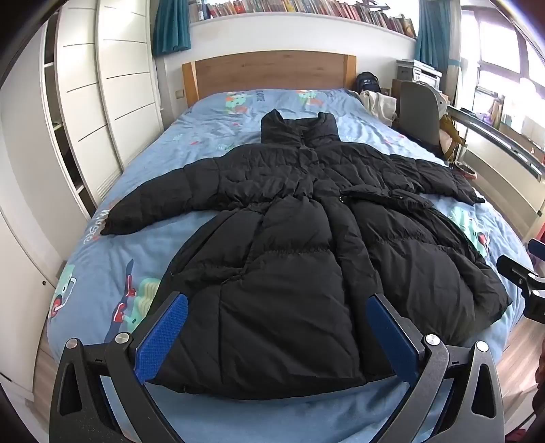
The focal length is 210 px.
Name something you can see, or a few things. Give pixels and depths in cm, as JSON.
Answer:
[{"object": "wooden headboard", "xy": [269, 72], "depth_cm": 142.2}, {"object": "bed", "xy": [211, 116], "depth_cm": 121.4}]

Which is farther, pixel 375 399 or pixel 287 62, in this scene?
pixel 287 62

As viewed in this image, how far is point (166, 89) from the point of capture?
4.742 feet

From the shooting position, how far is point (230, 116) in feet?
3.82

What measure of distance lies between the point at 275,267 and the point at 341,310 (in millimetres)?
100

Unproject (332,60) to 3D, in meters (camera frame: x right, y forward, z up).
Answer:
(0.500, 1.341, 1.529)

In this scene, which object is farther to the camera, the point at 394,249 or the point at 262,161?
the point at 262,161

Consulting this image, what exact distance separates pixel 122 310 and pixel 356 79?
84.97 inches

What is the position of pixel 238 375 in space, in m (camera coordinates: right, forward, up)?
(-0.038, 0.173, -0.145)

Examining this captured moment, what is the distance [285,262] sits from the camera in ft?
0.89

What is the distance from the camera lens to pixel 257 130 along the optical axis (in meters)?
0.88

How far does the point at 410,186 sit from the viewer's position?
417 millimetres

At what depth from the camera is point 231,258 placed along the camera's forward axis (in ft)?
0.96

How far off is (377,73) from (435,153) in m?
1.01

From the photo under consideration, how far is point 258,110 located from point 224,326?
1.37 metres

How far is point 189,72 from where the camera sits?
52.34 inches

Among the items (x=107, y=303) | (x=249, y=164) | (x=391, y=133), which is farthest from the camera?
(x=391, y=133)

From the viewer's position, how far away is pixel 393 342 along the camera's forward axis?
0.237 feet
